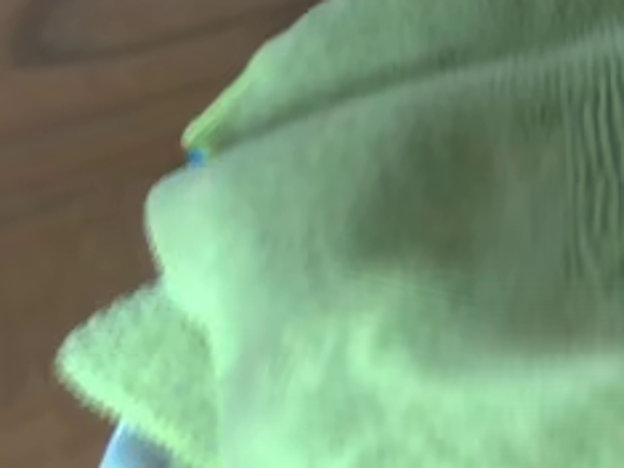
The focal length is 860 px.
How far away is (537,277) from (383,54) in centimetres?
6.1

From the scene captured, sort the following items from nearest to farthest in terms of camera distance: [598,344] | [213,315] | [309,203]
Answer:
[598,344] → [309,203] → [213,315]

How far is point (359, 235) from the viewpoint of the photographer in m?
0.17

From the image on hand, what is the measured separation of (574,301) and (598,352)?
11 mm

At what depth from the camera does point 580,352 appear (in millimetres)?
156

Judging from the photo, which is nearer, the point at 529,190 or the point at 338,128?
the point at 529,190

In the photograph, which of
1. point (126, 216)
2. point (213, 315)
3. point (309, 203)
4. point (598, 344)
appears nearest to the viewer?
point (598, 344)

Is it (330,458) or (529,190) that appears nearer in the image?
(529,190)

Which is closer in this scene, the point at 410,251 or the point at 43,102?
the point at 410,251

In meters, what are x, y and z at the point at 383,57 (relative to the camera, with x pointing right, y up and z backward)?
(0.016, 0.038, -0.186)

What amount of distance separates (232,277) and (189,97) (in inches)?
5.65

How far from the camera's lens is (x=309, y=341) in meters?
0.18

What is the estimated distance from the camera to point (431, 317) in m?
0.16

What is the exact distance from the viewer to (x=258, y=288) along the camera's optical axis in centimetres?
18.8

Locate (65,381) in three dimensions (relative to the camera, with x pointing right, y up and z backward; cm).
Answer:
(-8.5, -5.2, -32.4)

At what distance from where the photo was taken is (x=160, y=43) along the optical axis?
330mm

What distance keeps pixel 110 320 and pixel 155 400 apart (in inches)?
0.93

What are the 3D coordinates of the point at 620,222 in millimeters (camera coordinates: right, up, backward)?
(58, 2, -155)

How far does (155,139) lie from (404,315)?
0.600ft

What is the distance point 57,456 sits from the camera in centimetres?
32.2

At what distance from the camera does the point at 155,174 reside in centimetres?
32.3

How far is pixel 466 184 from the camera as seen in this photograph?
164 mm
